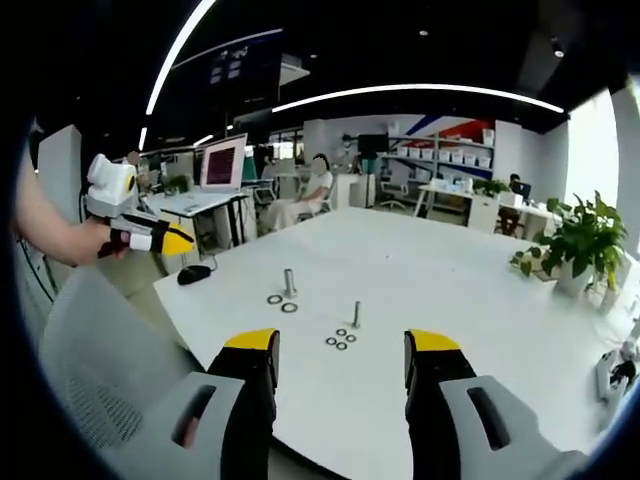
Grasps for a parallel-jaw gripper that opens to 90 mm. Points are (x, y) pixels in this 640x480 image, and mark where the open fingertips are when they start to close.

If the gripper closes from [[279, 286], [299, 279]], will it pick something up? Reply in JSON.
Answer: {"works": true}

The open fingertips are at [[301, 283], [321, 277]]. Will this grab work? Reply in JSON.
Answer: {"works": false, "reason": "misses"}

